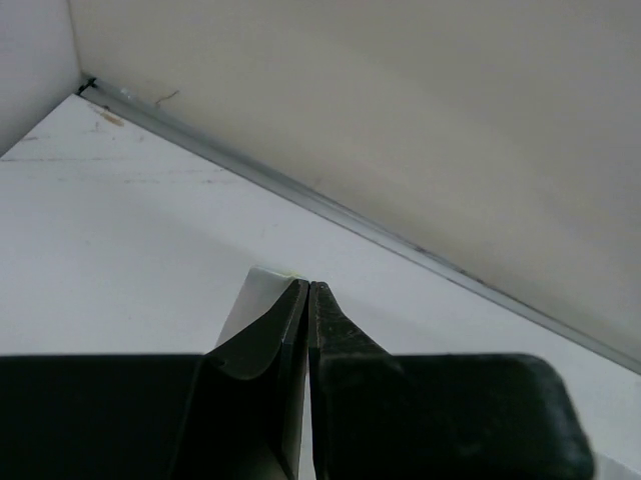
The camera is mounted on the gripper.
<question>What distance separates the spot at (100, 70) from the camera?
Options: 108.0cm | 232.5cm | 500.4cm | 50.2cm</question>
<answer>50.2cm</answer>
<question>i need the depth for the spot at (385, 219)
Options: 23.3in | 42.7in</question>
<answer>23.3in</answer>
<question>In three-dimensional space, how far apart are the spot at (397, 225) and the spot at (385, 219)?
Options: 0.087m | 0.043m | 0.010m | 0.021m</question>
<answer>0.021m</answer>
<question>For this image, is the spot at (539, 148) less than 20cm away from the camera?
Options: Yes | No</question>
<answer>No</answer>
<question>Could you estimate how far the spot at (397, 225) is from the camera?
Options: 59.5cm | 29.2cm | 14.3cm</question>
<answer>59.5cm</answer>
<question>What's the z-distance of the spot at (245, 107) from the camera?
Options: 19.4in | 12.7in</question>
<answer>19.4in</answer>
